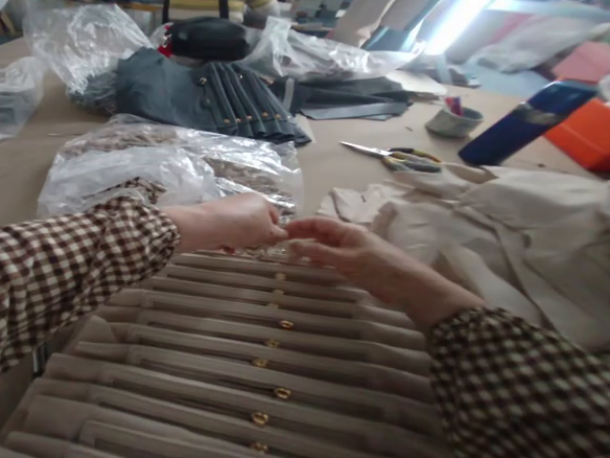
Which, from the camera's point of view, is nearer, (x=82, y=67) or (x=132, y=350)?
(x=132, y=350)

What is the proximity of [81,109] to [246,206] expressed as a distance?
1.644ft

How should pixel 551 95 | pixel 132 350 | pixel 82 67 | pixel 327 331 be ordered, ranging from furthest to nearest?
pixel 551 95, pixel 82 67, pixel 327 331, pixel 132 350

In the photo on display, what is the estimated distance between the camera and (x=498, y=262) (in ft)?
1.416

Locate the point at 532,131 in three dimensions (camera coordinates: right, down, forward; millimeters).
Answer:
(357, -228, 712)

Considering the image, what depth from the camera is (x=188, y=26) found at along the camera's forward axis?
26.24 inches

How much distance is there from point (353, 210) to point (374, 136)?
1.061 feet

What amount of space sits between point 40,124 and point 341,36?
2.881 feet

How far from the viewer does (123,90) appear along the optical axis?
1.616 feet

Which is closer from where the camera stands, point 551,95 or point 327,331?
point 327,331

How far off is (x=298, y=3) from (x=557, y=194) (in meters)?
1.621

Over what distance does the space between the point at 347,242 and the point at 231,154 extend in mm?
241

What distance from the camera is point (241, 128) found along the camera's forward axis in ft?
1.817

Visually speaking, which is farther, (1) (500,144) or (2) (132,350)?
(1) (500,144)

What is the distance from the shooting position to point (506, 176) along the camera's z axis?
499mm

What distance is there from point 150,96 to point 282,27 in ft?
1.540

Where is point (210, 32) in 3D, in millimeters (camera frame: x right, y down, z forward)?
(-194, -608, 675)

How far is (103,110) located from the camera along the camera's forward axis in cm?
51.6

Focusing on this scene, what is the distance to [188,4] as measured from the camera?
1055mm

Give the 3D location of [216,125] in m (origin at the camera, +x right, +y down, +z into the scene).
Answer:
(-0.141, -0.240, 0.544)

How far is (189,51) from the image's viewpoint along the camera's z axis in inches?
27.54

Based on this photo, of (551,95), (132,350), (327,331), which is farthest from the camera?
(551,95)

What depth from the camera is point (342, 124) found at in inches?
30.23
